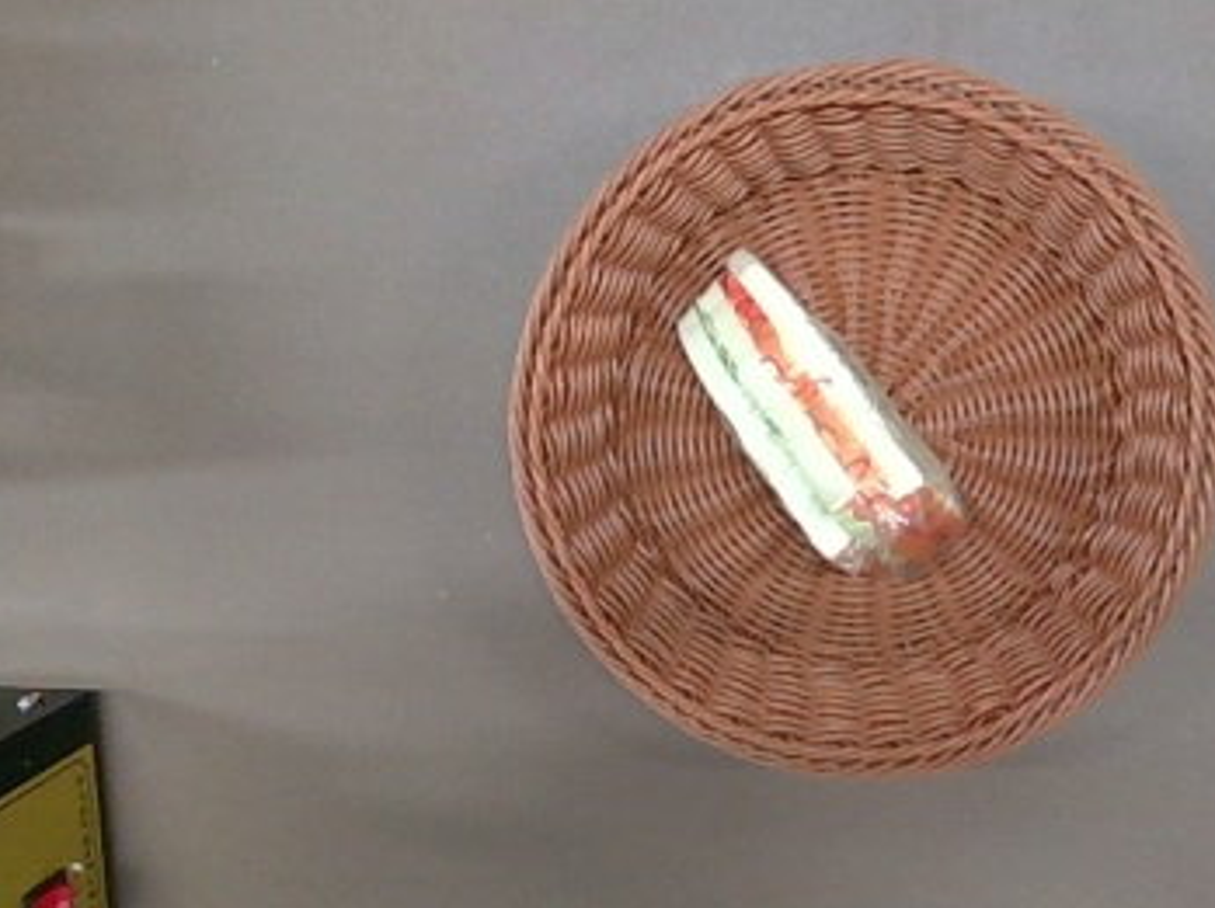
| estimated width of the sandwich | 2 in. |
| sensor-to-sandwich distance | 20 in. |
